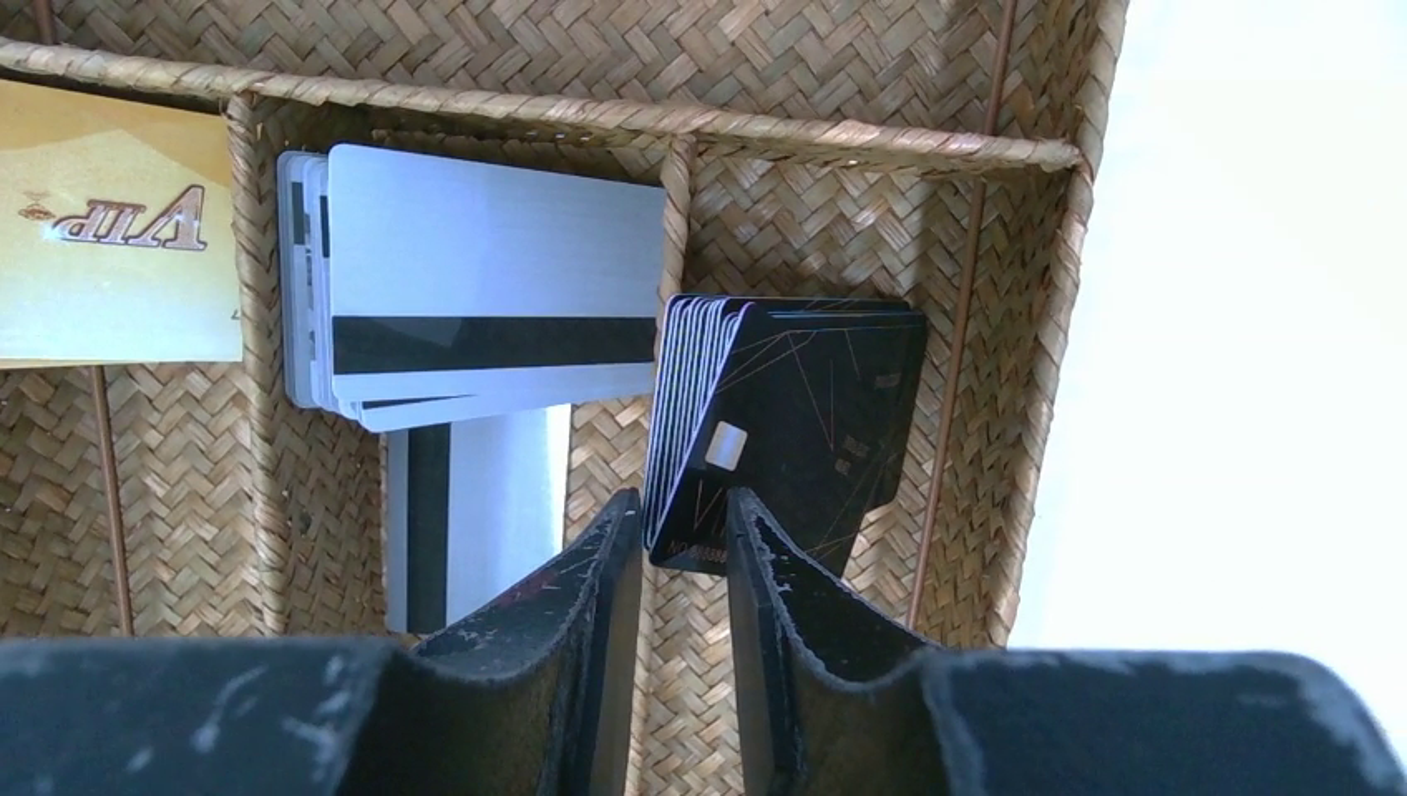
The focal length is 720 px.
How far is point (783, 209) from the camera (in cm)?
20.1
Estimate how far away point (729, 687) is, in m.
0.237
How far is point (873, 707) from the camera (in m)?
0.043
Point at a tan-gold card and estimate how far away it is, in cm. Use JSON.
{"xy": [120, 281], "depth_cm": 16.8}
